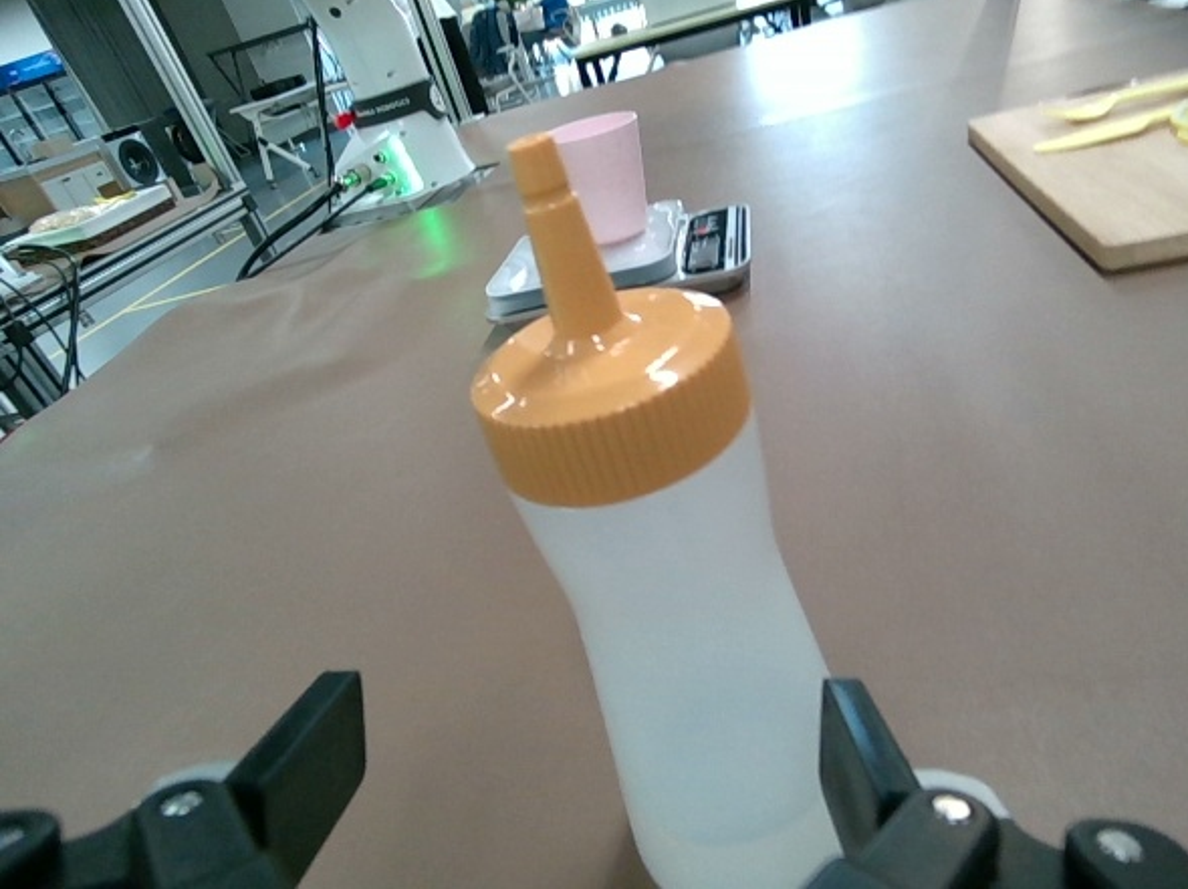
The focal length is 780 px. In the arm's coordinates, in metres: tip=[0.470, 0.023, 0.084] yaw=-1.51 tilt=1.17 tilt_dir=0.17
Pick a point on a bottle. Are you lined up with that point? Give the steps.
Bottle: pixel (612, 406)
Going straight down, the gripper lands at: (648, 798)
Offset right in the picture ~ 0.023 m (as if seen from straight overhead; perspective puts the point's pixel left of the landing spot)
Offset up in the picture ~ 0.002 m
Picture right, in the arm's axes = (cos(yaw), sin(yaw)) = (cos(-1.51), sin(-1.51)) = (0.061, -0.998)
Picture up, in the arm's axes = (-sin(yaw), cos(yaw)) = (0.998, 0.061)
Move = offset right * picture right + offset up * picture up = 0.023 * (0.061, -0.998) + 0.002 * (0.998, 0.061) = (0.003, -0.023) m
Target = tip + move = (0.470, 0.023) + (0.003, -0.023) = (0.473, 0.000) m
Distance to move = sqrt(0.003**2 + (-0.023)**2) = 0.023 m
Lined up (within 0.02 m)? 0.023 >= 0.02, so no
